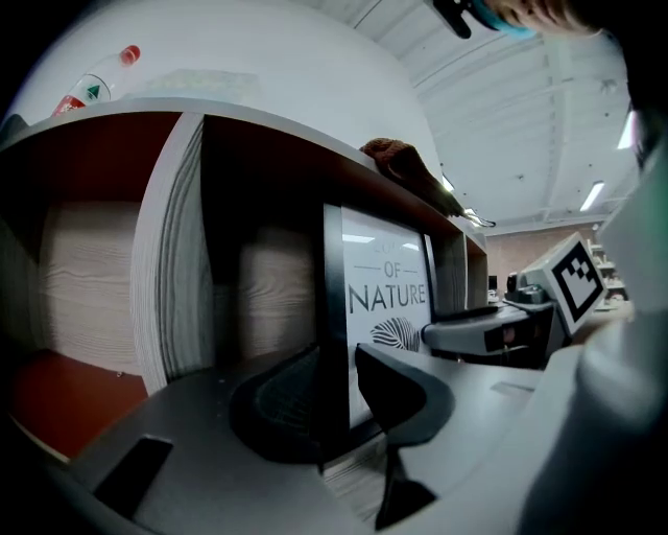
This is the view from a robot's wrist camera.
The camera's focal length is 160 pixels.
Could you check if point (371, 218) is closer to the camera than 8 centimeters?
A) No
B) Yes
A)

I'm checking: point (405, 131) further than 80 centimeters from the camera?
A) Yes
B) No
B)

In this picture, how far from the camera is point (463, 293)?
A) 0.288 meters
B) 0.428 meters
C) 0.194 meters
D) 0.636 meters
C)

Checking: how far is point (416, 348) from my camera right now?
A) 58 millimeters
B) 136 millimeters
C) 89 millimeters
B)

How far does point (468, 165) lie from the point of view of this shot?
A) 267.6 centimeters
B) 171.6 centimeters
B)

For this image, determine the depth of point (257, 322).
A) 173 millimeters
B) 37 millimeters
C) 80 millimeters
A)

